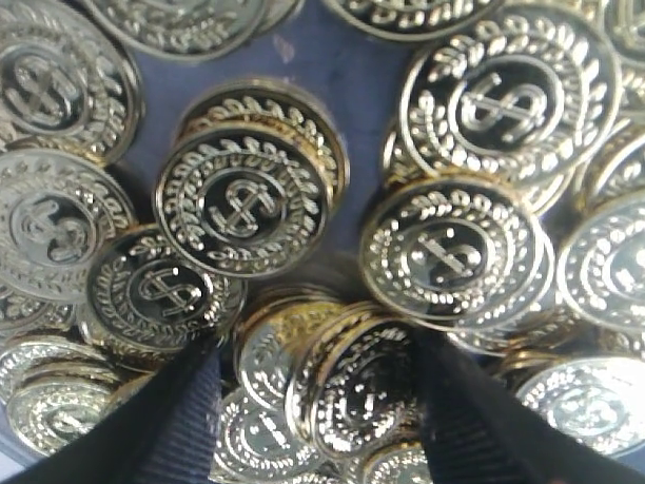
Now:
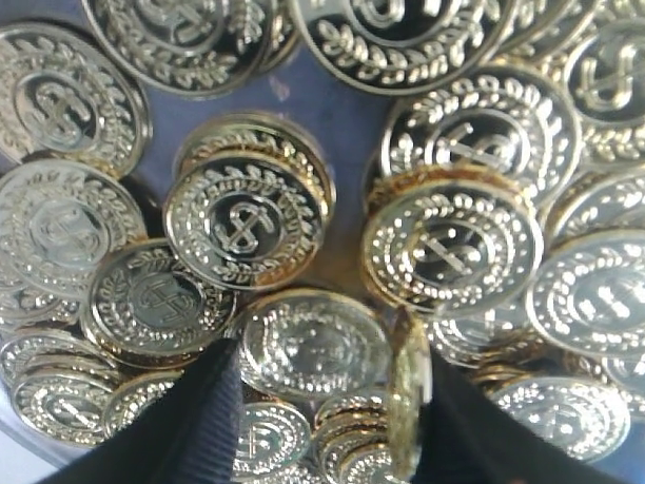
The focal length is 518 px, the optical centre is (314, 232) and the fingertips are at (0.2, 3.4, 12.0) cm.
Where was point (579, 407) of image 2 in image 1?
[619, 389]
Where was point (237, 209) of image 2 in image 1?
[234, 187]
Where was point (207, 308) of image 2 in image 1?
[213, 300]
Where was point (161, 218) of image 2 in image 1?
[151, 201]
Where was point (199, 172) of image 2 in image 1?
[192, 147]
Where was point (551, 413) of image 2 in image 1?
[590, 399]
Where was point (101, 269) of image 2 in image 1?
[94, 263]
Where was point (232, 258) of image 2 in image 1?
[230, 243]
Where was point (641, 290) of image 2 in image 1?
out of view
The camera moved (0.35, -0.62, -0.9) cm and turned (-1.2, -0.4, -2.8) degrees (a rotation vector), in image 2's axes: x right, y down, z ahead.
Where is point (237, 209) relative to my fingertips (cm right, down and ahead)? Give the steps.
In image 1: (234, 187)
Lens distortion: small
Without the rotation = (234, 187) rotated by (1.2, 0.4, 2.8) degrees = (240, 172)
Shift in y = 172 - 209 = -37 px
Pixels from centre = 172 - 232 = -60 px
Depth = (focal length * move down - pixels from centre * move ahead) / shift = (518 * (-0.62) - (-60) * (-0.9)) / (-37) = (-321.16 - 54) / (-37) = -375.16 / (-37) = 10.1 cm
Right of the camera = (x - centre x) * depth / focal length = (237 - 314) * 10.1 / 518 = -1.5 cm
Down from the camera = (y - centre y) * depth / focal length = (209 - 232) * 10.1 / 518 = -0.4 cm
From the fingertips = (right, down, depth) - fingertips = (-1.5, -0.4, 10.1) - (0.2, 3.4, 12.0) = (-1.7, -3.8, -1.9) cm
Would closing now pinch that exact spot? no
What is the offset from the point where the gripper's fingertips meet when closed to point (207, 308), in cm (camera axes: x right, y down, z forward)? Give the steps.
In image 1: (213, 300)
Lens distortion: small
Without the rotation = (213, 300) rotated by (1.2, 0.4, 2.8) degrees = (214, 284)
Shift in y = 284 - 308 = -24 px
Pixels from centre = 284 - 232 = 52 px
Depth = (focal length * move down - pixels from centre * move ahead) / shift = (518 * (-0.62) - 52 * (-0.9)) / (-24) = (-321.16 - (-46.8)) / (-24) = -274.36 / (-24) = 11.4 cm
Right of the camera = (x - centre x) * depth / focal length = (207 - 314) * 11.4 / 518 = -2.4 cm
Down from the camera = (y - centre y) * depth / focal length = (308 - 232) * 11.4 / 518 = 1.7 cm
From the fingertips = (right, down, depth) - fingertips = (-2.4, 1.7, 11.4) - (0.2, 3.4, 12.0) = (-2.6, -1.7, -0.6) cm
Would closing now pinch that exact spot? maybe
